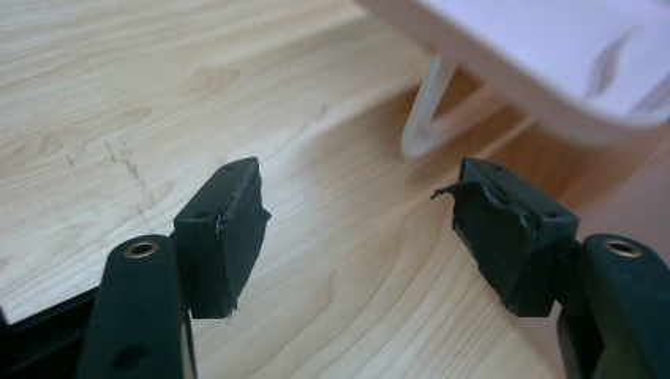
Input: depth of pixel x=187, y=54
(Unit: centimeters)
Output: It's 25.5 centimeters away.
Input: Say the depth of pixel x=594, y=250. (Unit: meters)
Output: I'd estimate 0.066 meters.
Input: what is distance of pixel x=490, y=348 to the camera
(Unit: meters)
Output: Estimated at 0.198 meters.
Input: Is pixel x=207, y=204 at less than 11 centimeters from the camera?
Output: Yes.
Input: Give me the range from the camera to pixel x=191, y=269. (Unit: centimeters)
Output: Depth: 7.5 centimeters.
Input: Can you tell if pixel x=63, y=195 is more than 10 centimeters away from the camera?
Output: Yes.
